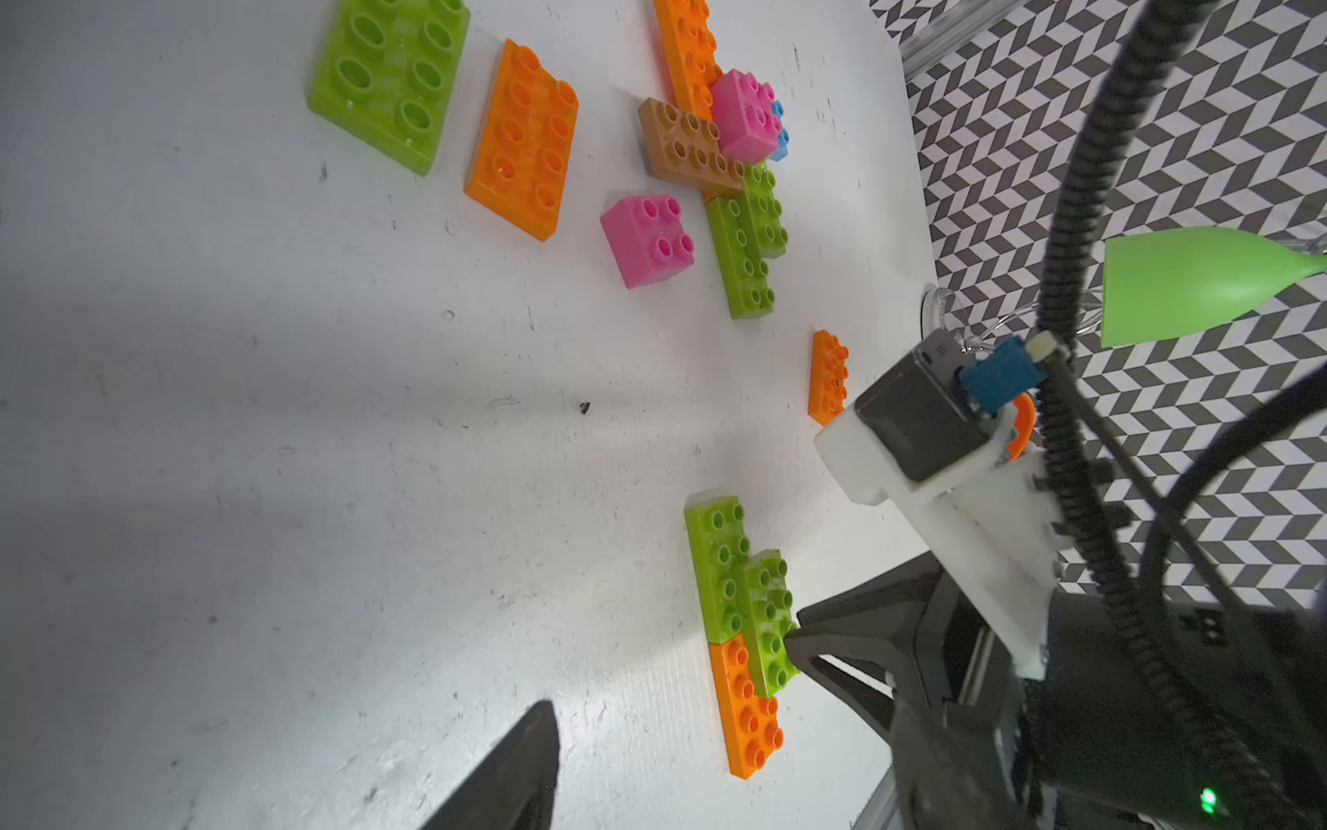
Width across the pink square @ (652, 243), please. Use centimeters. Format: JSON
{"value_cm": 3.6}
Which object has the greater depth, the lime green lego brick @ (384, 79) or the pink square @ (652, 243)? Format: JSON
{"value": "pink square"}
